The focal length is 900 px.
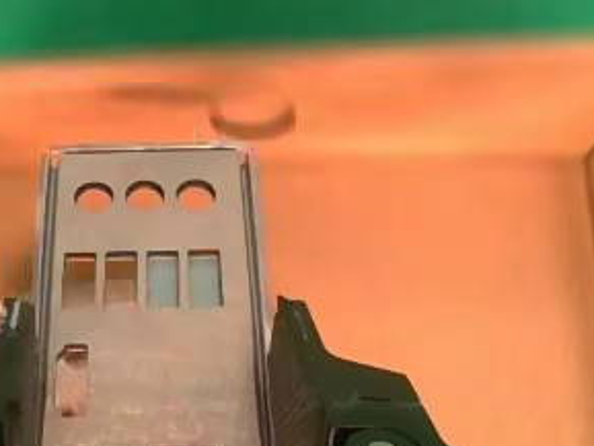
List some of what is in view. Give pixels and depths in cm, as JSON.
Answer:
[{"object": "plate", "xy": [144, 438], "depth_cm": 15.0}]

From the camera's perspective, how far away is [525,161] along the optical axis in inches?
12.61

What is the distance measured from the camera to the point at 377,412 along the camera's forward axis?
132 millimetres

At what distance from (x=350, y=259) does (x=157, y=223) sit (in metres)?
0.13

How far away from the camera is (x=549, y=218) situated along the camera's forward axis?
0.31m

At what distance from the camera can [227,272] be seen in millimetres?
176

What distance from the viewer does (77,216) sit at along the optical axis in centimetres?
18.0

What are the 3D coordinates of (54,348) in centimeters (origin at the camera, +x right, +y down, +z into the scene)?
(-4.5, 2.3, 15.9)

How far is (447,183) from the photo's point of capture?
31.6 centimetres

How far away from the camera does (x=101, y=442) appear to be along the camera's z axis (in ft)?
0.49

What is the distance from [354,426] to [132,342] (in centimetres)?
5.3

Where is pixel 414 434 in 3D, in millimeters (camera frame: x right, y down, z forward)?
(16, 30, 128)

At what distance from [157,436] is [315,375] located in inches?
1.23

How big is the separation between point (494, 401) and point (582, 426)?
26mm

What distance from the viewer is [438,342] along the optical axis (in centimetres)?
29.4
